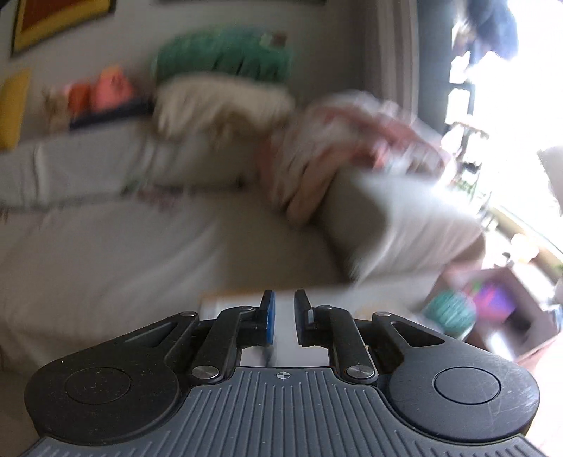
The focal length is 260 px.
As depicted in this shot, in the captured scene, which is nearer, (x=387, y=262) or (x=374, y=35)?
(x=387, y=262)

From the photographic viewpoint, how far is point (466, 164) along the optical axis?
5.844 feet

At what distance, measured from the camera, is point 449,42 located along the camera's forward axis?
680 millimetres

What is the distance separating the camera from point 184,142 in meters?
0.814

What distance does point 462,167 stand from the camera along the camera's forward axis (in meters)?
1.833

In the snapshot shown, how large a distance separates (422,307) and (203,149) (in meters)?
0.787

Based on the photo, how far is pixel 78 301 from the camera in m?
0.424

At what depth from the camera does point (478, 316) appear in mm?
337

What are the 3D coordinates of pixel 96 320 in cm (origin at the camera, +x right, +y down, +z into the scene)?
(-36.8, 17.5, 40.3)

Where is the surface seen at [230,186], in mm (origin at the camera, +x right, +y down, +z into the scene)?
(-181, -159, 897)

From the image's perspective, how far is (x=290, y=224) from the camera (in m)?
0.701

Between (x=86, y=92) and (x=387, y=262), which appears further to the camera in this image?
(x=86, y=92)

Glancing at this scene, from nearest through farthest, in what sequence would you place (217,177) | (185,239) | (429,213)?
(429,213)
(185,239)
(217,177)

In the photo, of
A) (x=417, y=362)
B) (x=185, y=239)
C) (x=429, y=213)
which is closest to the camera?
(x=417, y=362)

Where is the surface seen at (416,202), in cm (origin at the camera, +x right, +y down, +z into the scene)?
(23.5, -5.3, 42.1)

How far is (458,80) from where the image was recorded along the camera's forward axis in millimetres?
1932

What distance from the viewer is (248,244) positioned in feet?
2.024

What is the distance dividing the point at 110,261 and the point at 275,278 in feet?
1.297

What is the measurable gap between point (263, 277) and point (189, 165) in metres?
0.536

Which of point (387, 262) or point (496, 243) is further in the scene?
point (496, 243)

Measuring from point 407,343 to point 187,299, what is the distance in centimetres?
46.2

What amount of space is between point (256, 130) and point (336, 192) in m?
0.382

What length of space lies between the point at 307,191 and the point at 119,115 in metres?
0.708
